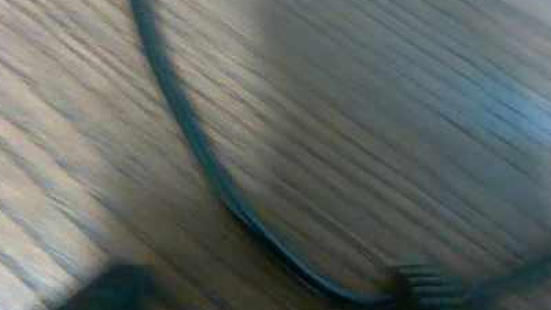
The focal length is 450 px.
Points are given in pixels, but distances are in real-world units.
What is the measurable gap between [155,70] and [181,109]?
1.3cm

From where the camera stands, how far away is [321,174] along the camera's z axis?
11.5cm

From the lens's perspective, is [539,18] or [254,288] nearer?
[254,288]

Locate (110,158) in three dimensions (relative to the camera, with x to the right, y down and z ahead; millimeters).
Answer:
(-41, 1, 110)

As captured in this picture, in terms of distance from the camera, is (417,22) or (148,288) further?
(417,22)

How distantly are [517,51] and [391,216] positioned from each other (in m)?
0.063

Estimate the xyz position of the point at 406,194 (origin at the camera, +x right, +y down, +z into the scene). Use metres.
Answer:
(0.033, 0.010, 0.116)

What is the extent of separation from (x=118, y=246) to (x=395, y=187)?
0.070 meters

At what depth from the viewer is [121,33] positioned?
0.389ft

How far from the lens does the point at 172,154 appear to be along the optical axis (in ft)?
0.368

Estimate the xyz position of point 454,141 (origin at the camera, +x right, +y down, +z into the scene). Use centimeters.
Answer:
(4.8, -0.4, 12.0)

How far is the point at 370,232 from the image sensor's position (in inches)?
4.42

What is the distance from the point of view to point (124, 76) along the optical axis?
0.380 ft

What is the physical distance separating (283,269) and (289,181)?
0.021 meters

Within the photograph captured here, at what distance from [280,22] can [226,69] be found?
0.021 metres

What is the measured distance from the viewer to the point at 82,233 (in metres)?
0.105

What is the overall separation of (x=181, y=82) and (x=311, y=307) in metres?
0.065

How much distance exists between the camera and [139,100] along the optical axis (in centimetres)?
11.5

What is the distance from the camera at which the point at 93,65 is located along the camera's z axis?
116mm

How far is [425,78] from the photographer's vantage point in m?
0.124
